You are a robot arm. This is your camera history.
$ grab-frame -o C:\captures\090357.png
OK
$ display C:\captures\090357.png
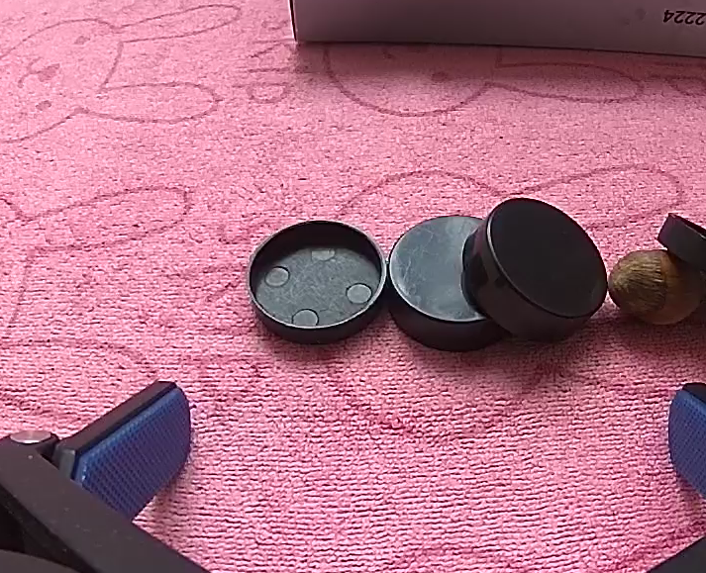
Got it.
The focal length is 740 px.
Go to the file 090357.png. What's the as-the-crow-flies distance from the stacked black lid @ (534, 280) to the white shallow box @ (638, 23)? That's roughly 12.9 centimetres.
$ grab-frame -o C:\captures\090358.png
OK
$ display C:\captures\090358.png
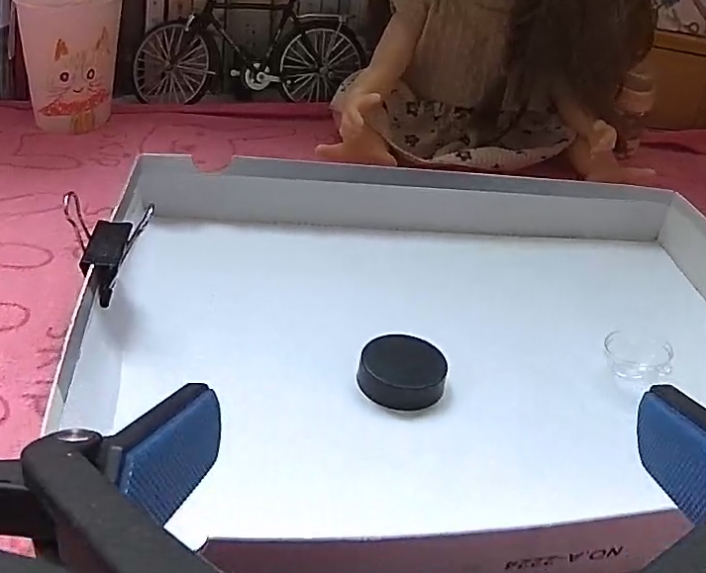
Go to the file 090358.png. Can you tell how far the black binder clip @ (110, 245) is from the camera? Roughly 28.1 centimetres.
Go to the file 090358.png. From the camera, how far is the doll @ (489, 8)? About 43.6 centimetres from the camera.
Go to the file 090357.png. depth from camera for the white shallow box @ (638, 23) 23.0 centimetres.
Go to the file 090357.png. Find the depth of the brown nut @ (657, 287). 15.8 centimetres.
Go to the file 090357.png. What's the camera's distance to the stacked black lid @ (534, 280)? 15.7 centimetres, roughly.
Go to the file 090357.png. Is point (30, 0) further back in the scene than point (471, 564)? Yes.
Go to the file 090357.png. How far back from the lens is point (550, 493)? 14.6 centimetres, roughly.
